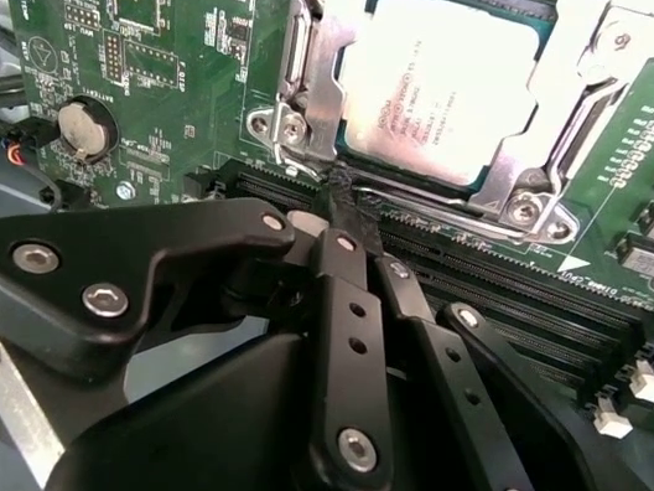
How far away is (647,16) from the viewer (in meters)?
0.105

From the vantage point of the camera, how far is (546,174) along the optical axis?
0.430 feet

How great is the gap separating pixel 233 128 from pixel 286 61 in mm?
34

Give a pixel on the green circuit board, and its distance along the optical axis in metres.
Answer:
(135, 57), 0.155 metres

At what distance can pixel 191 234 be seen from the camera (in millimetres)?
92

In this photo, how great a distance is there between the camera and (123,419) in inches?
2.39

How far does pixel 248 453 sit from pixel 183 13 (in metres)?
0.127

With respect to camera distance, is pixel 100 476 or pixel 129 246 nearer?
pixel 100 476

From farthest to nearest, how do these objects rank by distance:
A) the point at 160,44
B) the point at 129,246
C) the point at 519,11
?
the point at 160,44 > the point at 519,11 > the point at 129,246

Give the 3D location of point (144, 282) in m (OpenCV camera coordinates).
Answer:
(-0.029, 0.006, 0.077)

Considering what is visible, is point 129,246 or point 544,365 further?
point 544,365

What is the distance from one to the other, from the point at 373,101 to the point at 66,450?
0.106 metres

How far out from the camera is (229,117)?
0.514 feet

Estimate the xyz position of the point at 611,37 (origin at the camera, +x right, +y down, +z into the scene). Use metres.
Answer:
(0.062, -0.045, 0.108)

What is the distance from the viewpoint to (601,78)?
0.114 meters

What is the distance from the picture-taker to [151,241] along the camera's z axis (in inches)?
3.37

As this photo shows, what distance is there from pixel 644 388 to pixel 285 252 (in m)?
0.112

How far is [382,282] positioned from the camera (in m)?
0.118
